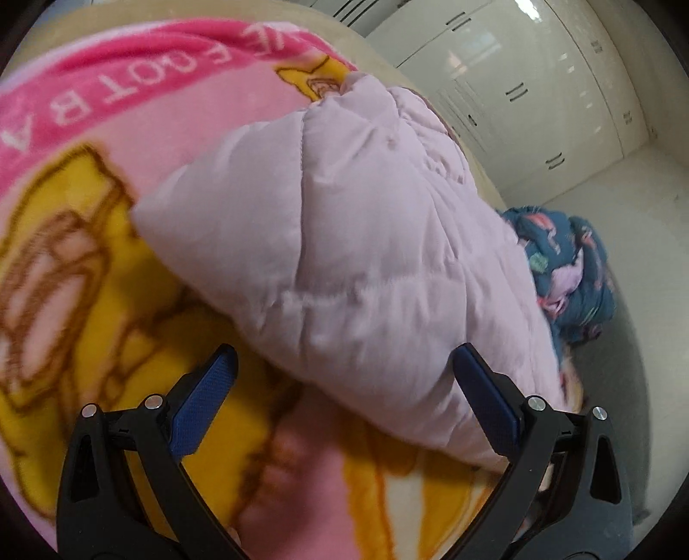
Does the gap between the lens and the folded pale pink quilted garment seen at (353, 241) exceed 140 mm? Nope.
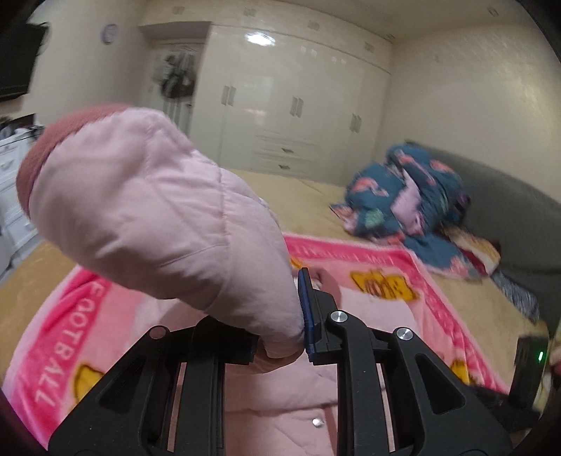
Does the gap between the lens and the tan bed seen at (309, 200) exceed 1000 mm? Yep.
